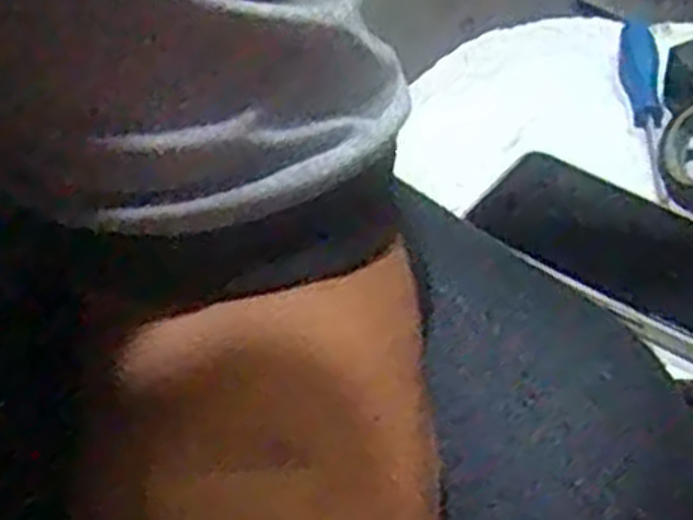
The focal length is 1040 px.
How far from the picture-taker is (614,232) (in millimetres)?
533

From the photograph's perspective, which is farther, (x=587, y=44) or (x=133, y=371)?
(x=587, y=44)

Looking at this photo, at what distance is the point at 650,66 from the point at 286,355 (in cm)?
44.5

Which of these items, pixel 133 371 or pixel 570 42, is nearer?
pixel 133 371

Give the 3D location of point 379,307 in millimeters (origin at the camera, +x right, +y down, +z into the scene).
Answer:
(7, 10, 226)

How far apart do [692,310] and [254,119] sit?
359 millimetres

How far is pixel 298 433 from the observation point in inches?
8.36

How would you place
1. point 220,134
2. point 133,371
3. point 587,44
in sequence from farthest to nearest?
1. point 587,44
2. point 133,371
3. point 220,134

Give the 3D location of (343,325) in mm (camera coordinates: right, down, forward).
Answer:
(0, 14, 220)

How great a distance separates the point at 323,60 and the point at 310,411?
7.0 cm

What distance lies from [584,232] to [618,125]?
0.075m

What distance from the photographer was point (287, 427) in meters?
0.213

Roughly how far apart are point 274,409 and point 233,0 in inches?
3.19

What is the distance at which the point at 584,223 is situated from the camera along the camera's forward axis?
1.798 feet

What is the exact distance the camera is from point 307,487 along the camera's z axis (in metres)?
0.209

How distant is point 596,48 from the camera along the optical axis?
618 mm

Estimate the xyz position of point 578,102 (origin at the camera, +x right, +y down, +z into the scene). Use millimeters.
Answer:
(135, -91, 603)

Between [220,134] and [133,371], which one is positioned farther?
[133,371]

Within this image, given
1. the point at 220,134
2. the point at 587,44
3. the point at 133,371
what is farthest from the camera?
the point at 587,44

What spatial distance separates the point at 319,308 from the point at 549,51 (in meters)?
0.448

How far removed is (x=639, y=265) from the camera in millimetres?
525

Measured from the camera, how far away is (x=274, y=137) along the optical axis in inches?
8.07

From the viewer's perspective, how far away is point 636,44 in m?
0.615
